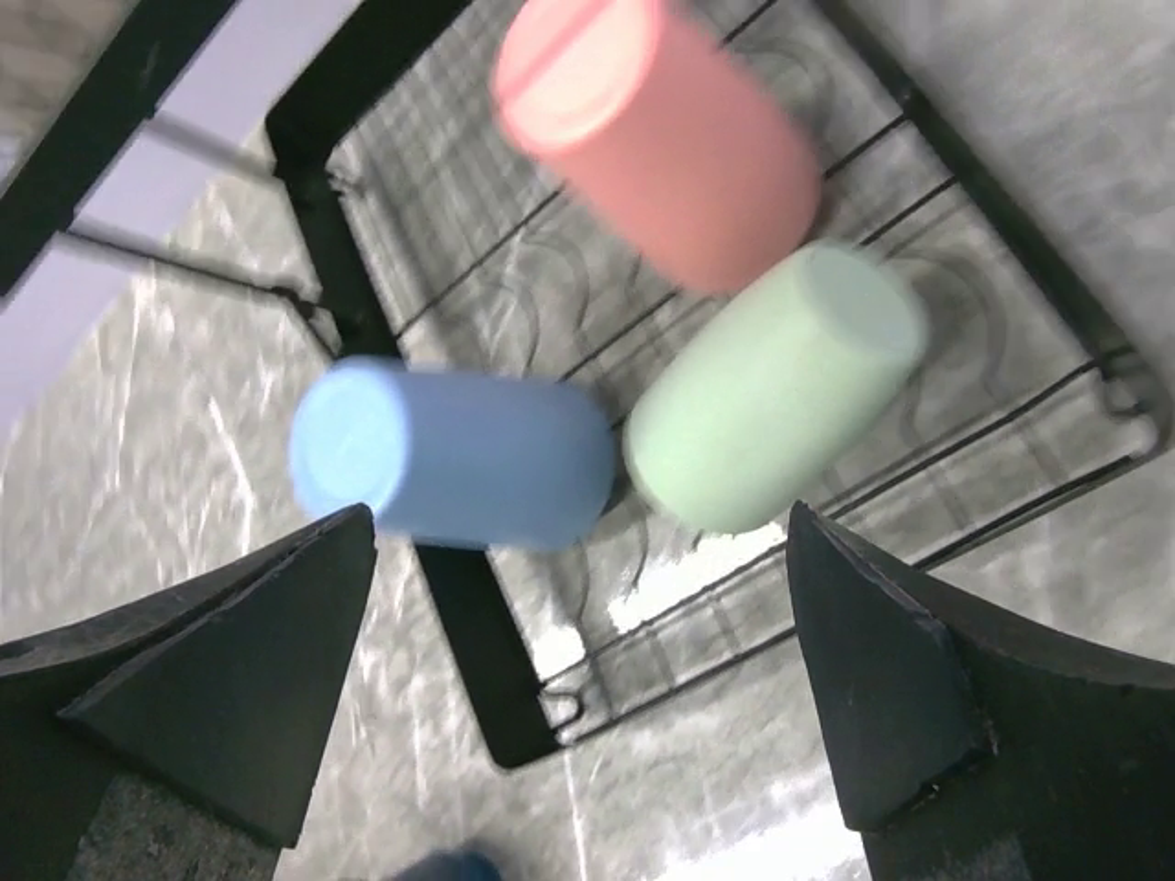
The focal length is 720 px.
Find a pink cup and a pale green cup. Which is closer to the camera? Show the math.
Pink cup: pixel (617, 92), depth ≈ 21.0 cm
Pale green cup: pixel (781, 384), depth ≈ 24.1 cm
Compare the depths: 21.0 < 24.1
Answer: pink cup
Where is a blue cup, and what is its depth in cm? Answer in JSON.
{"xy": [463, 459], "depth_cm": 26.3}
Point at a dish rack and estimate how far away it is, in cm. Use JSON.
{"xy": [454, 256], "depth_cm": 44.4}
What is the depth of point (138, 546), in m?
0.587
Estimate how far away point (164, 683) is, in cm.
8.1
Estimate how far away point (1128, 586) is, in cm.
26.5
